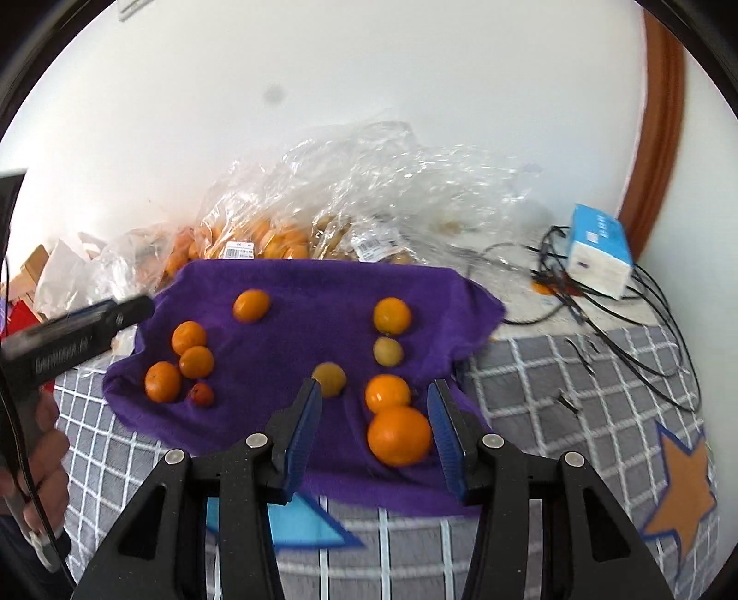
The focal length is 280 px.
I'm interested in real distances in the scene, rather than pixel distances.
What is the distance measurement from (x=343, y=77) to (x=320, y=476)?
0.41 metres

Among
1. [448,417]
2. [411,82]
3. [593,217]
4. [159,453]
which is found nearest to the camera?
[448,417]

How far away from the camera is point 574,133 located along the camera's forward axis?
280 mm

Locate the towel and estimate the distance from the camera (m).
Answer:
(300, 323), 0.275 m

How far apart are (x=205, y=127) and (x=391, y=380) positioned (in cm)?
42.5

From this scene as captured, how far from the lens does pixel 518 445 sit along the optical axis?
0.18 meters

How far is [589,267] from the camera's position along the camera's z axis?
0.28 meters

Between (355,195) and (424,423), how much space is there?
269 mm

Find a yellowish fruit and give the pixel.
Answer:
[329, 379]

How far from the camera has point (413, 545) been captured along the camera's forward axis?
0.14m

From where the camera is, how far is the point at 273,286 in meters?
0.30

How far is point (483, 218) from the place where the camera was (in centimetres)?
32.2

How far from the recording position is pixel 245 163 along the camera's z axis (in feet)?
0.93

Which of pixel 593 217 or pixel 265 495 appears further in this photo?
pixel 593 217

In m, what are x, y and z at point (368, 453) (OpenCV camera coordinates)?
(-0.005, 0.100, 0.188)

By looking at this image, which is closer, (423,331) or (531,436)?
(531,436)

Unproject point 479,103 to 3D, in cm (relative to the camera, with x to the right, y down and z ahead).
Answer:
(13.7, -27.6, 27.8)

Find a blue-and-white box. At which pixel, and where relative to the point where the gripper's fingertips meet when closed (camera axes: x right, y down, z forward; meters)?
[600,256], offset (0.271, -0.106, 0.129)

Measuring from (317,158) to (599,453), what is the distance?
44.0 cm

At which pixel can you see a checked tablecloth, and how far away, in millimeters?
(554, 393), 204 millimeters

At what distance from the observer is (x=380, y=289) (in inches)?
11.14
